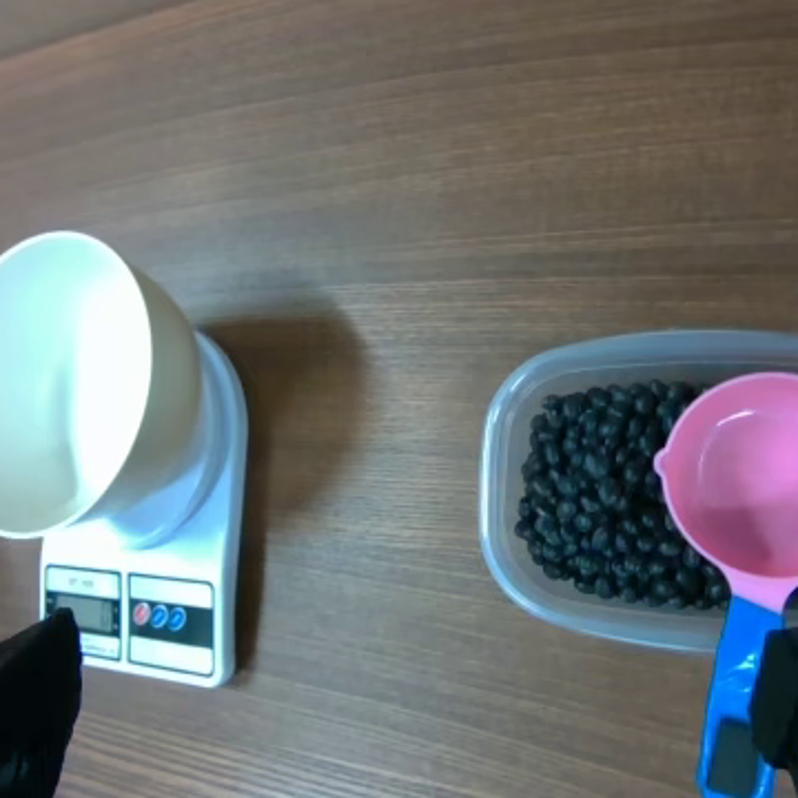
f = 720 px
From the wrist camera view, is the pink scoop at 774,477 on the gripper's left side?
Answer: no
Let me know the depth of the pink scoop at 774,477.
Answer: It's 27.6 centimetres away.
